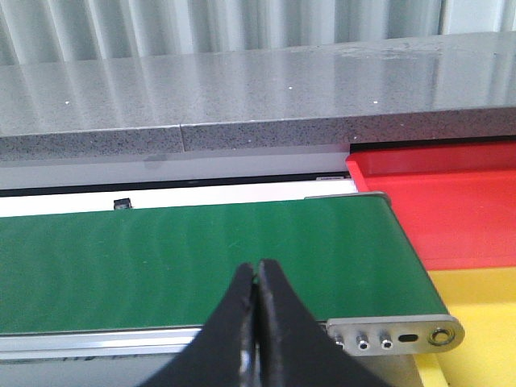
Moving the yellow tray near (479, 296) the least distance sideways to touch a side border, which border, left or right, would it touch?
right

If the goal is to get the yellow tray near (479, 296) nearer the photo's vertical midline, should I tap its left or right side?
right

